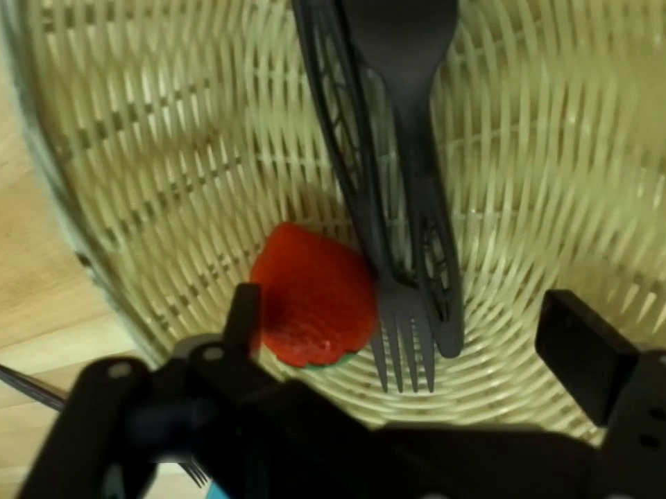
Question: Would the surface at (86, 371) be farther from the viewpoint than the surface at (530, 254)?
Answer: no

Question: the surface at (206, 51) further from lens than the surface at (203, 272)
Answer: no

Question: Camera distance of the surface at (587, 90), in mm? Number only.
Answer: 140

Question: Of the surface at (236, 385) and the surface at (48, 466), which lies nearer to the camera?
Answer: surface at (48, 466)

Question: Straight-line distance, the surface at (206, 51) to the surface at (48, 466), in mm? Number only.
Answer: 117

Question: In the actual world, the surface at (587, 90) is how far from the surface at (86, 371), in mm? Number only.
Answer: 141

